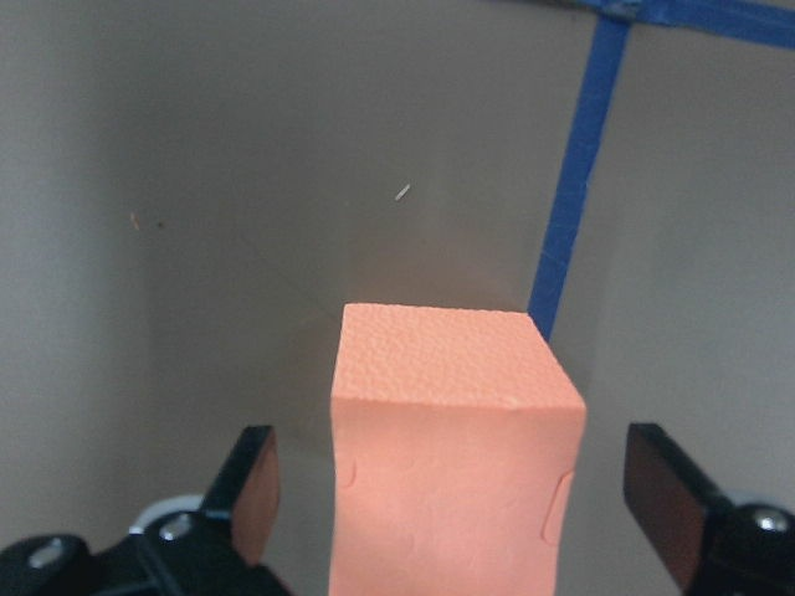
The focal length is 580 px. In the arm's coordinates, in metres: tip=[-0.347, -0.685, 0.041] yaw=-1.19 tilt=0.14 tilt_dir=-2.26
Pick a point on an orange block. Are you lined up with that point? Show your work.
Orange block: pixel (460, 412)
Spot straight below the gripper: (449, 437)
Gap right in the image ≈ -0.001 m
Gap up in the image ≈ 0.020 m
Image right, in the arm's axes = (cos(yaw), sin(yaw)) = (cos(-1.19), sin(-1.19)) = (0.372, -0.928)
Image up, in the arm's axes = (-sin(yaw), cos(yaw)) = (0.928, 0.372)
Move = gap right × image right + gap up × image up = -0.001 × (0.372, -0.928) + 0.020 × (0.928, 0.372) = (0.018, 0.008) m
Goal = tip + move = (-0.347, -0.685) + (0.018, 0.008) = (-0.329, -0.677) m
Length of the move = √(0.018² + 0.008²) = 0.01970 m
Lined up (within 0.02 m)? 0.01970 < 0.02, so yes
